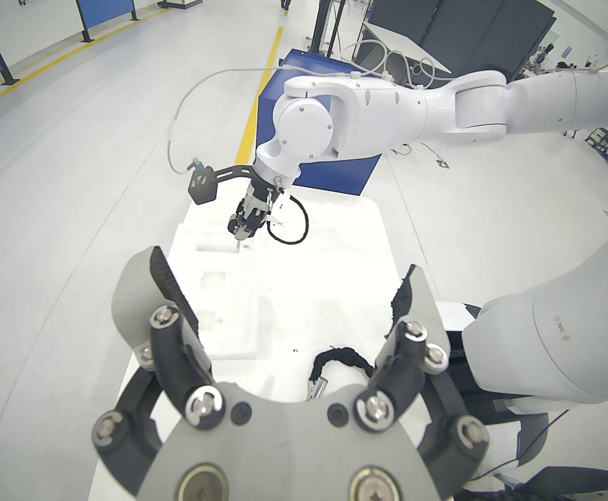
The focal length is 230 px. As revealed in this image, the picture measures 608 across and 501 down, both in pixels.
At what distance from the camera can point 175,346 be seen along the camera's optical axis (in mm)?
74

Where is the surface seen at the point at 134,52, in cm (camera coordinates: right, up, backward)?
(-200.0, 258.9, -266.5)

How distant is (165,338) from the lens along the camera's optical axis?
0.246 feet

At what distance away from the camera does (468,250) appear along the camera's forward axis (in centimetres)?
168.2

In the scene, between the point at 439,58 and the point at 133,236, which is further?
the point at 439,58

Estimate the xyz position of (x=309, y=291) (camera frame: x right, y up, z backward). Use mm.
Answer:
(46, -88, -554)

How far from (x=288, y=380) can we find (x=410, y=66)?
278.2 centimetres

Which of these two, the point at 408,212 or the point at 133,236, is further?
the point at 408,212

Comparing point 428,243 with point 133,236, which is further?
point 428,243

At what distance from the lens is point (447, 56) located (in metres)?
3.13

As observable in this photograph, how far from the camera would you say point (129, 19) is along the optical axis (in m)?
3.45

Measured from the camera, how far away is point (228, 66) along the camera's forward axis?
2.79m

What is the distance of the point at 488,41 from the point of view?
2.89 m

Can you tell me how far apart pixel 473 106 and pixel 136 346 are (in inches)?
17.84

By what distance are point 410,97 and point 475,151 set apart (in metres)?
3.42

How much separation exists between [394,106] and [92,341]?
130.7cm

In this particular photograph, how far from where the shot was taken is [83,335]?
0.93 metres
